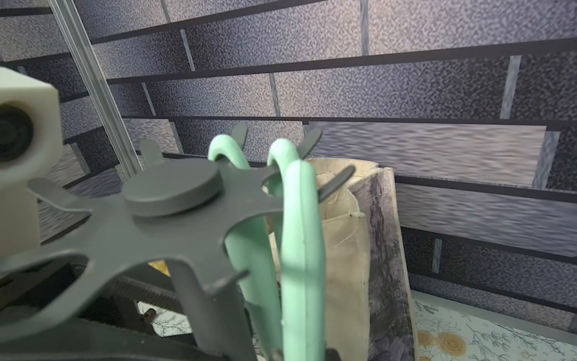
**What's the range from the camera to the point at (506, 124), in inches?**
15.3in

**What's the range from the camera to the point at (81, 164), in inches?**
30.1in

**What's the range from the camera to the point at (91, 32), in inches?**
28.6in

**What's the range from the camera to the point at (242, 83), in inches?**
22.4in

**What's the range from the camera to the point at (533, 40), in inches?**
13.5in

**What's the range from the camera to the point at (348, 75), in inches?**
18.4in

